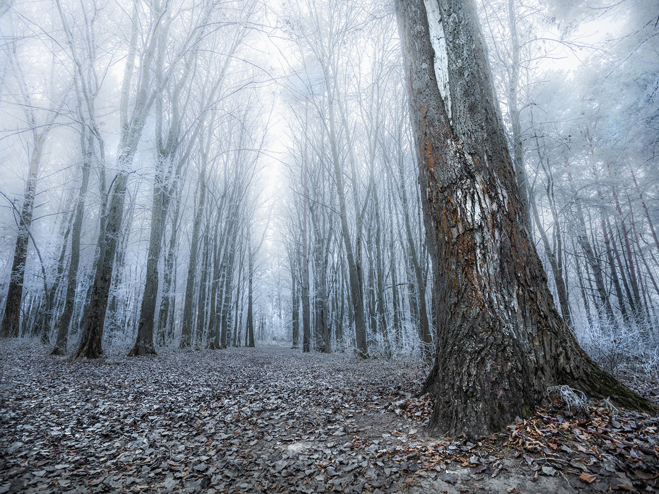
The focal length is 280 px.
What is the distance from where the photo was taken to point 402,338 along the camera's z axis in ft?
22.9

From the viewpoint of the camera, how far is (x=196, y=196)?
12.6 m

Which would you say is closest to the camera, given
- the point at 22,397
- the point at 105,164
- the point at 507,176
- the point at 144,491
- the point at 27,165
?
the point at 144,491

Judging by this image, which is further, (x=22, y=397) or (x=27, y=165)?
(x=27, y=165)

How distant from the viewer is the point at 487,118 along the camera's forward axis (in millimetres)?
2195

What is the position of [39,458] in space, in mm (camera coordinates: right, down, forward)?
(-1916, 1404, 1948)

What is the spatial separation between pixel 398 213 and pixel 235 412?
10162mm

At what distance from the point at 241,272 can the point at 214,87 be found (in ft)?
34.7

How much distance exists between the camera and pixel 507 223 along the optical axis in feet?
6.61

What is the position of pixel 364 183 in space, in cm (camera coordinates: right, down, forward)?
(148, -260, 1149)

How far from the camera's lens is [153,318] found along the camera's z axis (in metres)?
7.83

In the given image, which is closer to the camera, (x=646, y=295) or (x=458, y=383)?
(x=458, y=383)

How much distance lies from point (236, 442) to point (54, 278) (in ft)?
43.7

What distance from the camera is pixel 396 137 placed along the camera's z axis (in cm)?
864

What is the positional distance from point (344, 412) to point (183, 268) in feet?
61.3

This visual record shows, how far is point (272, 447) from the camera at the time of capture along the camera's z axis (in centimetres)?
213

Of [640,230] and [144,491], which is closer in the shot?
[144,491]

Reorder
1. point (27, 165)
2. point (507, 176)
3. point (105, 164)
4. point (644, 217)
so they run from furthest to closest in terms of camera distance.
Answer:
1. point (27, 165)
2. point (644, 217)
3. point (105, 164)
4. point (507, 176)

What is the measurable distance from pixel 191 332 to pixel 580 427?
12027 millimetres

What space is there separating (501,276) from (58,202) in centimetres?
2009

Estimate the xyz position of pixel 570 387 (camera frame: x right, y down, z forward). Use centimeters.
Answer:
(157, 91, 176)

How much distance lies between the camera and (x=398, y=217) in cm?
1152

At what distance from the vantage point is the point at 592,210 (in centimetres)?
922
